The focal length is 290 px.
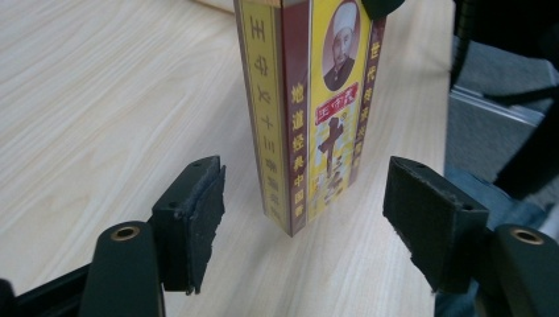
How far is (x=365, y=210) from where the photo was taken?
20.8 centimetres

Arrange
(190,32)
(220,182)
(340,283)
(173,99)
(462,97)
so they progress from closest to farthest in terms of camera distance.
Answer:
(220,182) < (340,283) < (173,99) < (190,32) < (462,97)

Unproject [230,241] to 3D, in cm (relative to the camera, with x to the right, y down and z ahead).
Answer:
(-3.2, 5.4, 18.7)

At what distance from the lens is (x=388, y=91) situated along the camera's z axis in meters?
0.280

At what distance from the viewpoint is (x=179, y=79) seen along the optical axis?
0.262m

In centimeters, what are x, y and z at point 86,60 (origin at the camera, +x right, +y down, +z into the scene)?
(-18.0, -9.2, 26.4)

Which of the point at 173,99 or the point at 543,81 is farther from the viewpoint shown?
the point at 543,81

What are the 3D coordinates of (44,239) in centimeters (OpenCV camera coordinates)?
(-14.6, 5.0, 17.6)

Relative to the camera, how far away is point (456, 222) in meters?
0.069

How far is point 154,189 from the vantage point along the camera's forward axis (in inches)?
7.93

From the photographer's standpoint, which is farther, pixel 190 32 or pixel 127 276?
pixel 190 32

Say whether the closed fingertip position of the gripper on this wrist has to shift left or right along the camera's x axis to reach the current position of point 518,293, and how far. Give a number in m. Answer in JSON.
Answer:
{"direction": "right", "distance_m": 0.034}

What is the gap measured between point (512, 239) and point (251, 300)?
14.3 cm

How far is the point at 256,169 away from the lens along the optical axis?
0.218 meters

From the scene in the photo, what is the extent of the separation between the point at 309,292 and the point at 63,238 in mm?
156

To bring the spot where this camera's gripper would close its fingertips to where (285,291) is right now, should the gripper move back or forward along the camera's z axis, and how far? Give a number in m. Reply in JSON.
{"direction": "forward", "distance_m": 0.060}

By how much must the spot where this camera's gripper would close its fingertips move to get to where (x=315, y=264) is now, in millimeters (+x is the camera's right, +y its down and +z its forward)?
(14, 61, 70)

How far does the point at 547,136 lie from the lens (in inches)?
14.48

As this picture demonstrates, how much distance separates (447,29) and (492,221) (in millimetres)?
232

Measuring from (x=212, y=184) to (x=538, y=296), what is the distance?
7.7 centimetres

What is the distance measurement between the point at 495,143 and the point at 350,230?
1244mm

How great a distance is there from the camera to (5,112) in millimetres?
223

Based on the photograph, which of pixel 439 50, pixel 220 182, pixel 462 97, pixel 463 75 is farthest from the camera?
pixel 463 75

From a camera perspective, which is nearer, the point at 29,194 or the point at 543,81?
the point at 29,194

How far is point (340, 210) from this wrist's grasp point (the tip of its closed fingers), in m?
0.103

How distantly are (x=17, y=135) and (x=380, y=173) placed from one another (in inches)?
10.98

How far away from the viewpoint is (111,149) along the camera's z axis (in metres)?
0.215
